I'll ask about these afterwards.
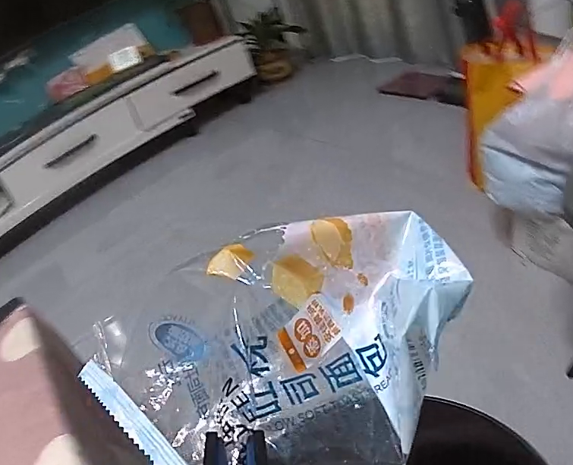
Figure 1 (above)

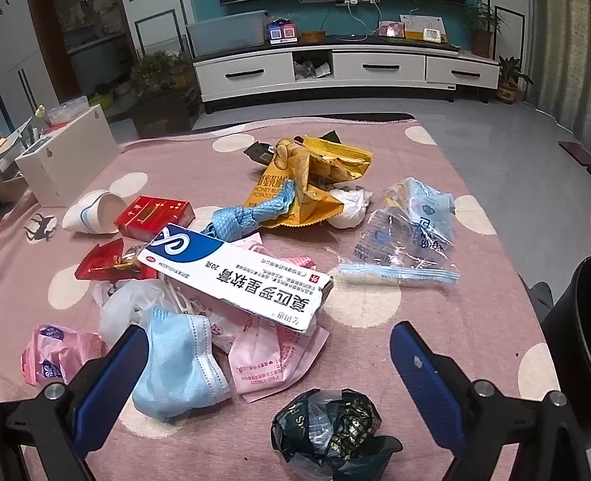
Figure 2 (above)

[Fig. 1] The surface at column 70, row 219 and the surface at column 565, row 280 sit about 66 in from each other.
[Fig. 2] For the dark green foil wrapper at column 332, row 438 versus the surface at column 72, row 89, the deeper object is the surface at column 72, row 89.
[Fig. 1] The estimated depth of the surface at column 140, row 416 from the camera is 5 in.
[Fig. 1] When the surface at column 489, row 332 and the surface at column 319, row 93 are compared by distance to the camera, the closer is the surface at column 489, row 332.
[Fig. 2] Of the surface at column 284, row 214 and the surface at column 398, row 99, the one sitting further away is the surface at column 398, row 99.
